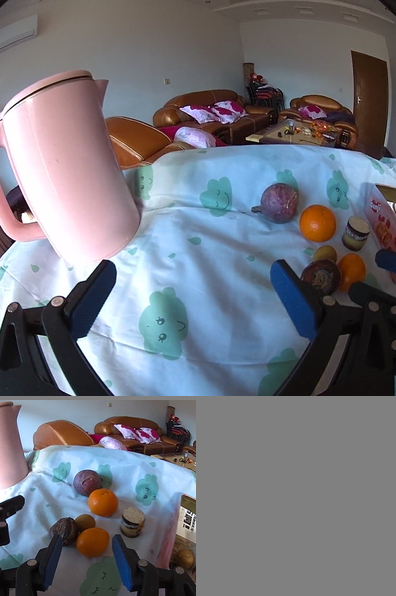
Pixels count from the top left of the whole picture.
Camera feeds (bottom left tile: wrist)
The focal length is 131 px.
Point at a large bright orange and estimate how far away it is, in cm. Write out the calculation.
Pixel: (103, 502)
Opposite edges: (88, 498), (118, 506)
Apparent size = sqrt((118 - 88)**2 + (506 - 498)**2) = 31 px
Real size ~ 4.7 cm
Depth = focal length * real size / apparent size = 131 * 4.7 / 31 = 19.9 cm
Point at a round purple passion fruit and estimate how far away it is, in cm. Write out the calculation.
Pixel: (87, 482)
Opposite edges: (75, 490), (98, 474)
Apparent size = sqrt((98 - 75)**2 + (490 - 474)**2) = 28 px
Real size ~ 4.9 cm
Depth = focal length * real size / apparent size = 131 * 4.9 / 28 = 22.9 cm
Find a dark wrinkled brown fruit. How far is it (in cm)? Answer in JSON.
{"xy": [64, 531], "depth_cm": 15.2}
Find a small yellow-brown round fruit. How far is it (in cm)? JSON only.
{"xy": [85, 522], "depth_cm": 17.2}
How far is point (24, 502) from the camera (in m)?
0.152
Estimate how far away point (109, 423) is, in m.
2.135
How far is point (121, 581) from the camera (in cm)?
12.4
